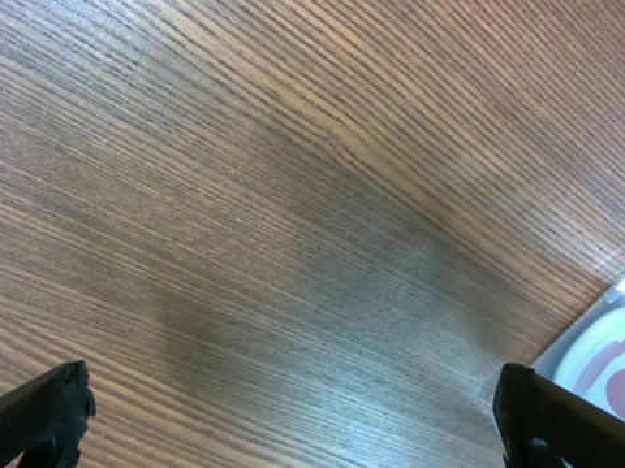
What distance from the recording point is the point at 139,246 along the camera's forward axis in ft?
0.52

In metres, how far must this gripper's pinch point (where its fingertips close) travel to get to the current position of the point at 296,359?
0.10

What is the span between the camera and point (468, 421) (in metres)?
0.22

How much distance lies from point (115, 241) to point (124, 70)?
0.199ft

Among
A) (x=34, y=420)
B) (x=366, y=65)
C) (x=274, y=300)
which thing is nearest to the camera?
(x=34, y=420)

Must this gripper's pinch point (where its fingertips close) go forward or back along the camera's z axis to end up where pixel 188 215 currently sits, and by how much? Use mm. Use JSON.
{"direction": "forward", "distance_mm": 60}

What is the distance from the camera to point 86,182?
0.14m

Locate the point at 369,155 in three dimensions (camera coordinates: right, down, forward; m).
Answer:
(0.021, -0.029, 0.159)

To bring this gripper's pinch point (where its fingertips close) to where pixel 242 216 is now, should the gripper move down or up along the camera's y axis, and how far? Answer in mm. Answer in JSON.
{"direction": "up", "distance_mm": 41}

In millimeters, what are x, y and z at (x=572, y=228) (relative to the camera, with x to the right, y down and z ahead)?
(112, -3, 186)

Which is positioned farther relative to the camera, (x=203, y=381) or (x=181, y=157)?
(x=203, y=381)

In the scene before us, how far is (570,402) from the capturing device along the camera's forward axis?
7.4 cm

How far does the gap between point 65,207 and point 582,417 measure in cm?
15.8

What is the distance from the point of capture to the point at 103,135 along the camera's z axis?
14.0cm

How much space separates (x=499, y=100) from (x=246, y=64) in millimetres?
93

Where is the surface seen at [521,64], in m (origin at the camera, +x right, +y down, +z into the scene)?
(0.075, -0.061, 0.155)

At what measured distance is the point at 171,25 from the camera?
0.432ft

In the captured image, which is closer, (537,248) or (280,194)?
(280,194)

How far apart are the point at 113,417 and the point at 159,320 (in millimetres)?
56

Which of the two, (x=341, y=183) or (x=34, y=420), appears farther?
(x=341, y=183)

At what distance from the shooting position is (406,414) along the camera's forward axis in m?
0.21

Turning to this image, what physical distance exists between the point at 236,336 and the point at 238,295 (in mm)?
20

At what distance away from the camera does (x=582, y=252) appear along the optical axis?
0.628 ft

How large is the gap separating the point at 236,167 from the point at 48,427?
0.323 feet

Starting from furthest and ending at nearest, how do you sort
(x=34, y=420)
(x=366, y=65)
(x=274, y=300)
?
(x=274, y=300), (x=366, y=65), (x=34, y=420)

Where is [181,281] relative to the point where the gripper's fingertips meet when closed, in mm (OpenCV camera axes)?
(-47, -15, 70)

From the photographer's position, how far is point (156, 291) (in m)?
0.17
